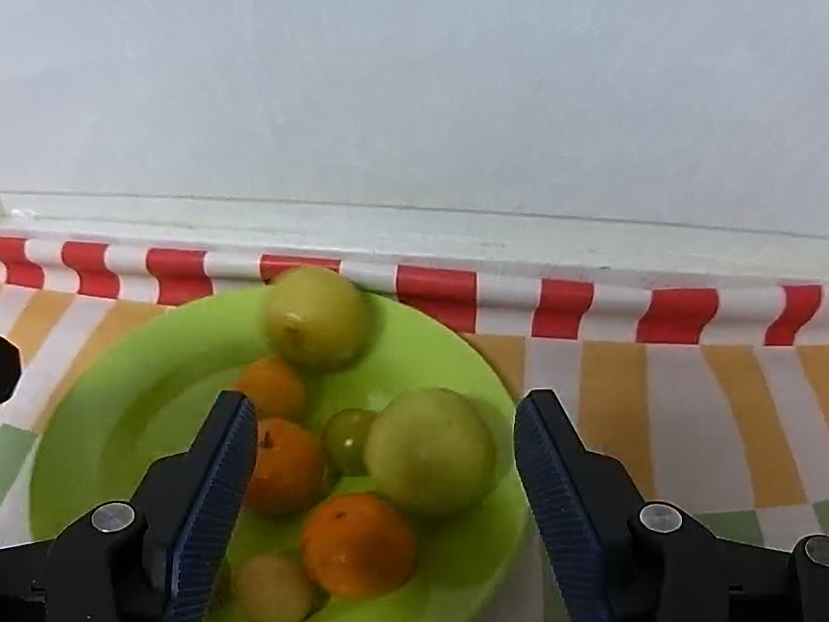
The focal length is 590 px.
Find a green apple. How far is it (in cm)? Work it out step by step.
Pixel: (427, 453)
Edges: (378, 488), (481, 419)
Size in the image = √((481 − 378)² + (488 − 419)²) = 124 px
True size ≈ 4.6 cm
Distance = focal length × true size ÷ size in the image = 590 × 4.6 ÷ 124 = 21.9 cm
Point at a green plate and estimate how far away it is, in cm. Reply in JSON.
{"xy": [139, 405], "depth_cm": 26.4}
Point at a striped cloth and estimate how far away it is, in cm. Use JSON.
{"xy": [732, 400], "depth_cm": 26.7}
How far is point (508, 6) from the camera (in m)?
0.24
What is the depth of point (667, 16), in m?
0.23
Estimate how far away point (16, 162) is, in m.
0.33
